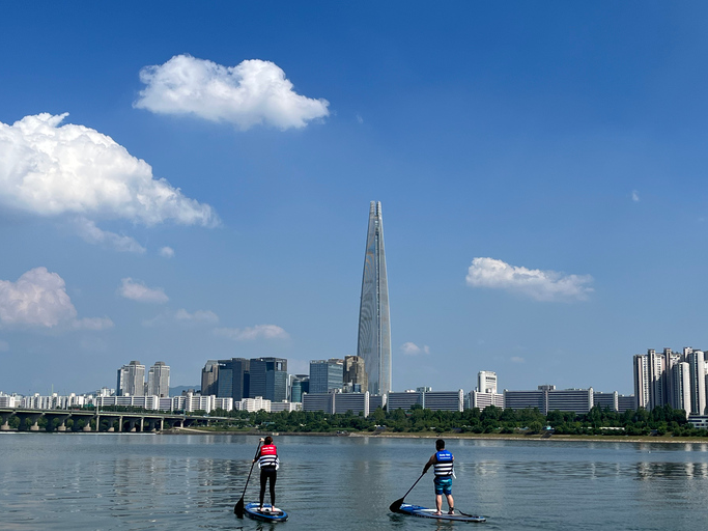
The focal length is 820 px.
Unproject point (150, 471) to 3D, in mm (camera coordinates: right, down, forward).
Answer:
(-16439, 16668, 66758)

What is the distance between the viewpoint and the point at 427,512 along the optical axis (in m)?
35.9

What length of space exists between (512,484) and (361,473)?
17512 mm

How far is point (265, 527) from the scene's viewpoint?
33.1 metres

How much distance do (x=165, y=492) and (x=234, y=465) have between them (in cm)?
3274

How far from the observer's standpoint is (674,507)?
136 feet

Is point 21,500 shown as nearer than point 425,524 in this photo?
No

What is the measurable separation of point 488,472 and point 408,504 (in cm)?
3385

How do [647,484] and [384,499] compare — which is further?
[647,484]

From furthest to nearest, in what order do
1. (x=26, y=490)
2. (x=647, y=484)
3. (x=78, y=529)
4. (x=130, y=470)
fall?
(x=130, y=470)
(x=647, y=484)
(x=26, y=490)
(x=78, y=529)

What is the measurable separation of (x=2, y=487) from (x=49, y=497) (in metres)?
7.66

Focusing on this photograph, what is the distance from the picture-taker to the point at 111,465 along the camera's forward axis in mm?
76245

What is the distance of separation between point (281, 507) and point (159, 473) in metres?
27.1

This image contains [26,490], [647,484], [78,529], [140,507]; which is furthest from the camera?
[647,484]

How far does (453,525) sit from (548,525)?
3993 millimetres

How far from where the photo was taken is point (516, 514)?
37687mm

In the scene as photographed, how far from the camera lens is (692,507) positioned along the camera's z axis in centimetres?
4151

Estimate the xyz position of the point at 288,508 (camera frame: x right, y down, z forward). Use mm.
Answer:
(-3129, 11663, 39493)

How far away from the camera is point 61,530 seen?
3154cm

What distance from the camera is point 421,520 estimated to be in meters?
35.4

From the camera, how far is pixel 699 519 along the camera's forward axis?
1455 inches

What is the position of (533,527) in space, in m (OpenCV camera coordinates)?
(7.32, 10.69, 33.53)

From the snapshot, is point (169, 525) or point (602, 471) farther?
point (602, 471)
